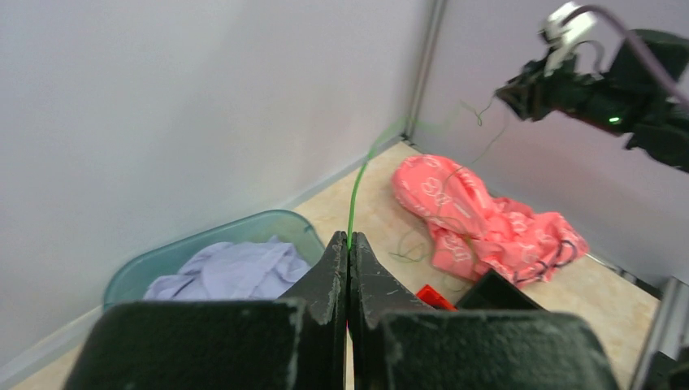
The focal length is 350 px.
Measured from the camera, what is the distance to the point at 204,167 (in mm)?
625

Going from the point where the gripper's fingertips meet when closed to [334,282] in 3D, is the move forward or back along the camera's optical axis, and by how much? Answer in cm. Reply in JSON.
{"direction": "back", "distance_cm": 5.9}

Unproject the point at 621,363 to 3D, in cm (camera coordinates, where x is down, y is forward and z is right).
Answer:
(30.8, 63.5, 49.7)

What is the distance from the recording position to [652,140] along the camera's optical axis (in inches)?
16.03

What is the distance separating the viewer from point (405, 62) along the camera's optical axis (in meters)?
0.903

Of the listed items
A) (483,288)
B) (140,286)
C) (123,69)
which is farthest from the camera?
(483,288)

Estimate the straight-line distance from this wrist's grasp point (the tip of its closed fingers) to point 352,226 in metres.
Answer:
0.653

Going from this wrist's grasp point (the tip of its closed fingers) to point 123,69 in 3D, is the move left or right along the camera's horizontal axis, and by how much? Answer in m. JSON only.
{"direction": "left", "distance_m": 0.292}

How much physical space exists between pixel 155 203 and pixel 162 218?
0.037m

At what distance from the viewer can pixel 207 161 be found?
621 millimetres

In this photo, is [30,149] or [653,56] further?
[30,149]

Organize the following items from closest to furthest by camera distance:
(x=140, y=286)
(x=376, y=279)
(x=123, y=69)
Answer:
(x=376, y=279)
(x=123, y=69)
(x=140, y=286)

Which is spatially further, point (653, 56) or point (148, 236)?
point (148, 236)

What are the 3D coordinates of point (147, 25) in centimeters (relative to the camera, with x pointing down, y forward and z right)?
(-21.5, 43.9, -25.7)

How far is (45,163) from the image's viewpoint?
1.446 feet

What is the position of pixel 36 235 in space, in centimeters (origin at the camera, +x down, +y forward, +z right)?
(5.6, 48.0, -43.3)

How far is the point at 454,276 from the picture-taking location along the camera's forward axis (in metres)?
0.735

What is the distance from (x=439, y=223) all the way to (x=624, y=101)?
0.376 m

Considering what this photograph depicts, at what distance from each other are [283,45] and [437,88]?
0.505 meters

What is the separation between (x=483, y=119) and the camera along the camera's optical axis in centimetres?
90.9

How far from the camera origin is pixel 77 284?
0.565 meters

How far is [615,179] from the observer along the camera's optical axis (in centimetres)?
75.9

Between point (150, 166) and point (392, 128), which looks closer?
point (150, 166)

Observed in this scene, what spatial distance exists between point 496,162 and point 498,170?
0.025 metres

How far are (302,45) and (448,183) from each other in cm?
39.6

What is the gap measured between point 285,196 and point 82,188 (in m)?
0.419

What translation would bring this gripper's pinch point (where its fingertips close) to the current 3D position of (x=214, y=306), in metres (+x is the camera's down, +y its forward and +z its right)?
(-0.008, -0.115, -0.013)
